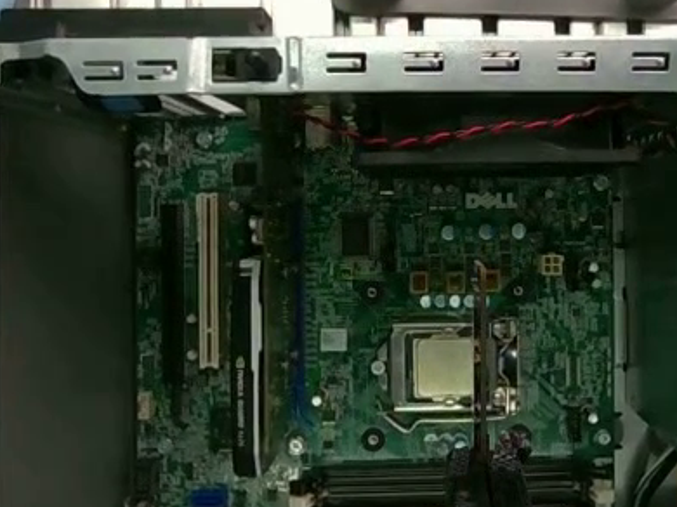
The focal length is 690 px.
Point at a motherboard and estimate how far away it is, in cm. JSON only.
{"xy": [306, 280], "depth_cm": 34.9}
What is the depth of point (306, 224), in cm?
35.0
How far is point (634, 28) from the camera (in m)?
0.38
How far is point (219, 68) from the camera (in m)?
0.19
